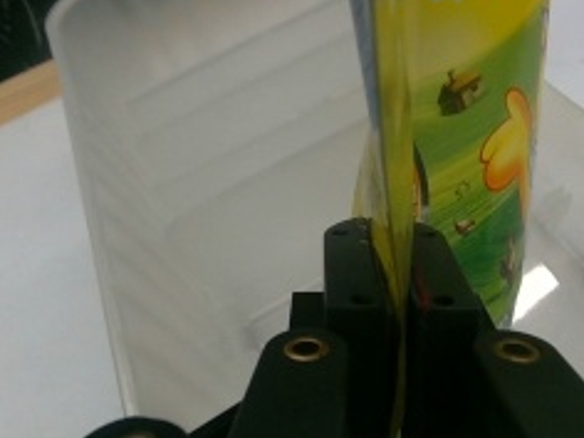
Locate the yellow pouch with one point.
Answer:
(459, 124)

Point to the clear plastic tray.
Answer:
[174, 124]

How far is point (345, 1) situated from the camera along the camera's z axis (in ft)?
0.833

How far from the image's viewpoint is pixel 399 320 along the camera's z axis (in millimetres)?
83

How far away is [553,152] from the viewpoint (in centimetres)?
21.9

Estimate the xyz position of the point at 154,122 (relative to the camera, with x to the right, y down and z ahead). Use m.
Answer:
(-0.062, -0.044, 0.250)

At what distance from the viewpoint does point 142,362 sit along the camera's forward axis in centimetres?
20.3

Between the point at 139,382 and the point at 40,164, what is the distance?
174mm

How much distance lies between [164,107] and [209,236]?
6.4cm

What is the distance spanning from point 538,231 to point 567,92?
0.079 metres

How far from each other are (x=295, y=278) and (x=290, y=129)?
3.25 inches

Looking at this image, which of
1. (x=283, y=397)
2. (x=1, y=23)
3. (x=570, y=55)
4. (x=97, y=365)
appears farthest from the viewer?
(x=1, y=23)

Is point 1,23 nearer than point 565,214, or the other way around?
point 565,214

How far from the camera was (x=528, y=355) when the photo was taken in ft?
0.228

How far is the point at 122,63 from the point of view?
234 millimetres

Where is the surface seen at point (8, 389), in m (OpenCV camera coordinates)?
(-0.117, 0.071, 0.228)

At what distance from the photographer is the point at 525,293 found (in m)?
0.185

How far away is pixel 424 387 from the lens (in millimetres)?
77

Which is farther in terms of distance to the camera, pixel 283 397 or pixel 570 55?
pixel 570 55
